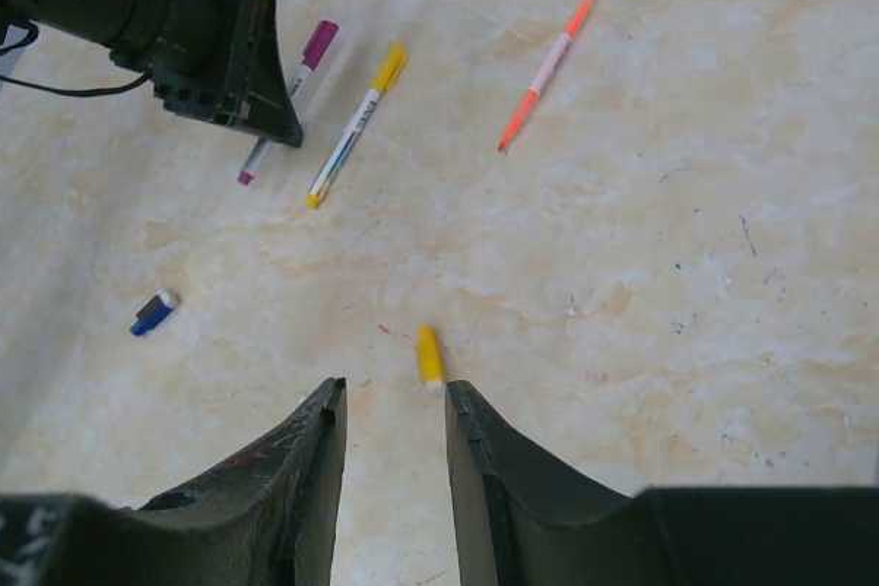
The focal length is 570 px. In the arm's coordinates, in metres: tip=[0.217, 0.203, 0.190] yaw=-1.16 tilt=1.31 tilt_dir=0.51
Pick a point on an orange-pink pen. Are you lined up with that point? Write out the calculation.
Orange-pink pen: pixel (559, 48)
Spot straight below the gripper: (515, 484)
Offset right in the picture ≈ 0.054 m
Offset up in the picture ≈ 0.276 m
Picture right, in the arm's axes = (cos(yaw), sin(yaw)) = (cos(-1.16), sin(-1.16)) = (0.399, -0.917)
Picture up, in the arm's axes = (-sin(yaw), cos(yaw)) = (0.917, 0.399)
Move = offset right × picture right + offset up × picture up = 0.054 × (0.399, -0.917) + 0.276 × (0.917, 0.399) = (0.275, 0.061) m
Goal = tip + move = (0.217, 0.203) + (0.275, 0.061) = (0.492, 0.264) m
Distance to move = √(0.275² + 0.061²) = 0.282 m
Lined up (within 0.02 m)? 0.282 ≥ 0.02, so no
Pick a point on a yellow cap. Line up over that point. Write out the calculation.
Yellow cap: pixel (393, 62)
Spot straight below the gripper: (515, 484)
Offset right in the picture ≈ -0.064 m
Offset up in the picture ≈ 0.303 m
Picture right, in the arm's axes = (cos(yaw), sin(yaw)) = (cos(-1.16), sin(-1.16)) = (0.399, -0.917)
Picture up, in the arm's axes = (-sin(yaw), cos(yaw)) = (0.917, 0.399)
Move = offset right × picture right + offset up × picture up = -0.064 × (0.399, -0.917) + 0.303 × (0.917, 0.399) = (0.252, 0.180) m
Goal = tip + move = (0.217, 0.203) + (0.252, 0.180) = (0.469, 0.383) m
Distance to move = √(0.252² + 0.180²) = 0.310 m
Lined up before the move (within 0.02 m)? 0.310 ≥ 0.02, so no
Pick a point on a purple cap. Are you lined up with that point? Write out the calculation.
Purple cap: pixel (326, 32)
Spot straight below the gripper: (515, 484)
Offset right in the picture ≈ -0.108 m
Offset up in the picture ≈ 0.322 m
Picture right, in the arm's axes = (cos(yaw), sin(yaw)) = (cos(-1.16), sin(-1.16)) = (0.399, -0.917)
Picture up, in the arm's axes = (-sin(yaw), cos(yaw)) = (0.917, 0.399)
Move = offset right × picture right + offset up × picture up = -0.108 × (0.399, -0.917) + 0.322 × (0.917, 0.399) = (0.252, 0.228) m
Goal = tip + move = (0.217, 0.203) + (0.252, 0.228) = (0.469, 0.431) m
Distance to move = √(0.252² + 0.228²) = 0.340 m
Lined up (within 0.02 m)? 0.340 ≥ 0.02, so no
